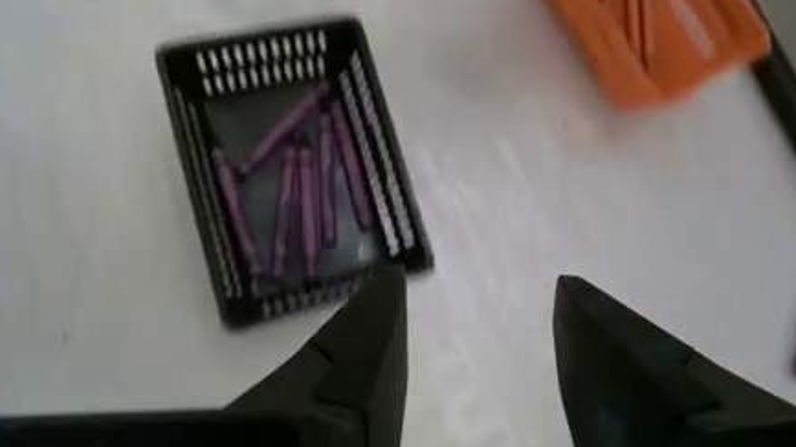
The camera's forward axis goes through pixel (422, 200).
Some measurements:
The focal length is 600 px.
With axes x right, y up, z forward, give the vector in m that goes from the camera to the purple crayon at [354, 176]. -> [-0.044, 0.013, 0.367]
